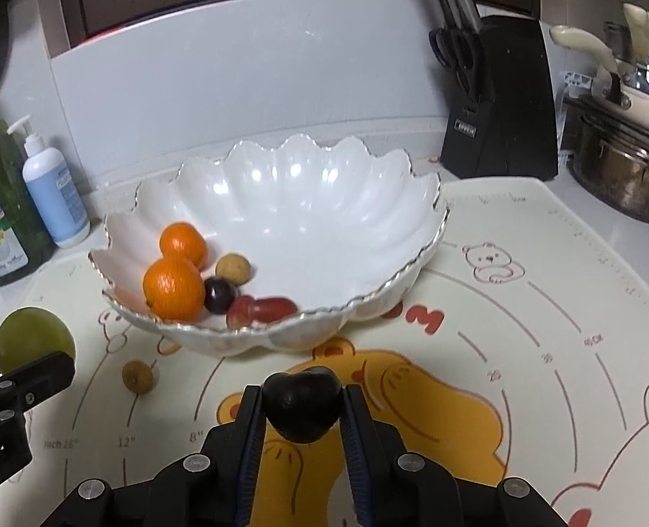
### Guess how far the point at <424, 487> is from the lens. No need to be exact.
6 cm

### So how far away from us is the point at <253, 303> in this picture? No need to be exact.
24 cm

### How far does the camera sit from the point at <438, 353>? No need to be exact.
23 cm

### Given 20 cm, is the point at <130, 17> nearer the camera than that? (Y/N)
N

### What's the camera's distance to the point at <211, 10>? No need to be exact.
33 cm

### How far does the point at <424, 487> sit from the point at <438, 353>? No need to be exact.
18 cm

